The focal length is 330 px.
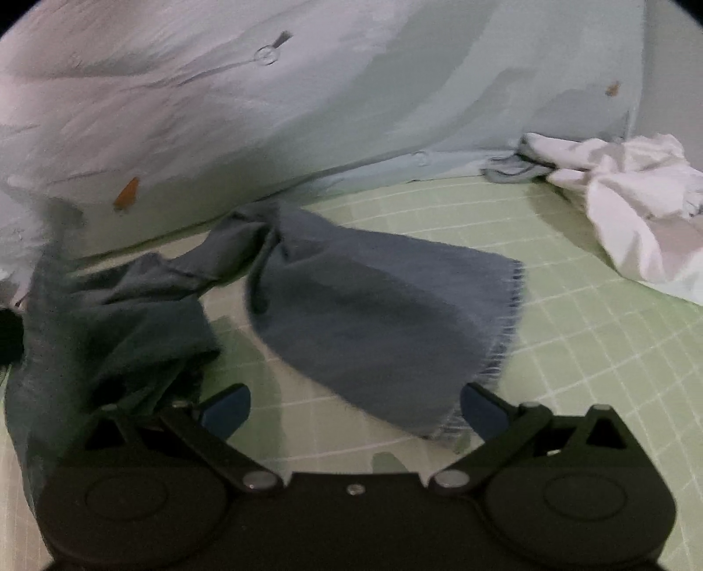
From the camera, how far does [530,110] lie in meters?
0.38

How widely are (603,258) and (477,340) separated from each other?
0.23 meters

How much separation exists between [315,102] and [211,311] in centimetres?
27.6

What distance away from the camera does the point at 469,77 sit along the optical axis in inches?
13.53

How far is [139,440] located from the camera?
0.199ft

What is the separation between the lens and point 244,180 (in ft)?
1.26

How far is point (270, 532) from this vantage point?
0.137ft

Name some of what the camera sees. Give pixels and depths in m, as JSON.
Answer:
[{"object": "pale carrot-print quilt", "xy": [263, 131], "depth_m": 0.341}, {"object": "crumpled white garment", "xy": [628, 197], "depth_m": 0.263}, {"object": "grey-blue garment", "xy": [351, 316], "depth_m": 0.287}, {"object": "green gridded bed sheet", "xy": [592, 351], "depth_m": 0.247}]

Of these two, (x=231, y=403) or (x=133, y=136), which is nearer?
(x=231, y=403)

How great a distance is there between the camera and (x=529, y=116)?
39.0 cm

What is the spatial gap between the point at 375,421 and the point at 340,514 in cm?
19.8

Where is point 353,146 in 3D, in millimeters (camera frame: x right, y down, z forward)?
(-5, -212, 399)

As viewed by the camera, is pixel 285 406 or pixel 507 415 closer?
pixel 507 415

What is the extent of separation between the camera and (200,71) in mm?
268

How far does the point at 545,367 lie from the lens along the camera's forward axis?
24.7 cm

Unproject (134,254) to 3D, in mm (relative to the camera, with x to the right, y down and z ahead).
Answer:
(-339, -78, 407)

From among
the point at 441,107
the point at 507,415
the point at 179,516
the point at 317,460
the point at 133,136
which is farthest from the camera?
the point at 441,107

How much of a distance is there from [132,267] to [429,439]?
38.8 cm
